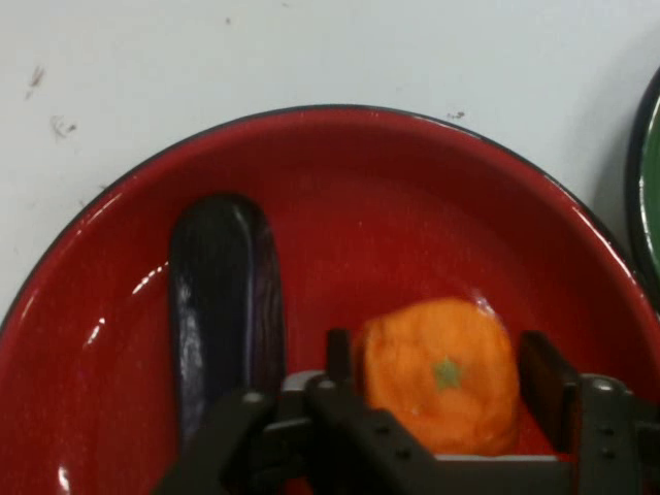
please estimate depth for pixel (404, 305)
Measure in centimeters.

approximately 24.8 cm

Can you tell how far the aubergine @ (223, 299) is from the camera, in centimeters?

approximately 22.5 cm

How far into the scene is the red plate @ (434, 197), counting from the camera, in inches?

approximately 9.9 in

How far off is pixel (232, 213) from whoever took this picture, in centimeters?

approximately 23.8 cm

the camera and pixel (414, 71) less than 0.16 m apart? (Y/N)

N

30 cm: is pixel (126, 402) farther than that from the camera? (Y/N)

N

